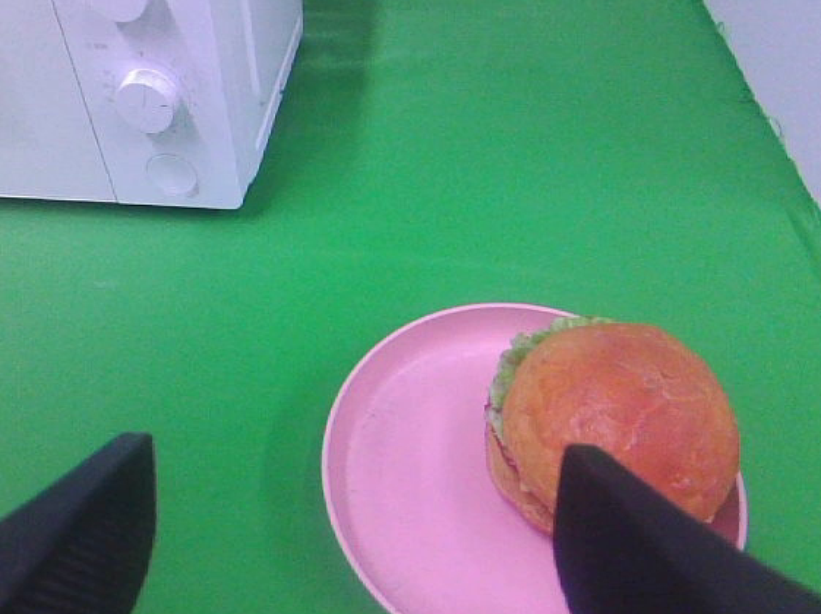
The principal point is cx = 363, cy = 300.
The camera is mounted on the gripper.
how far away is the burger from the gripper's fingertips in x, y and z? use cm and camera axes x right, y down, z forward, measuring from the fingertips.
[10.5, 1.7, 18.7]
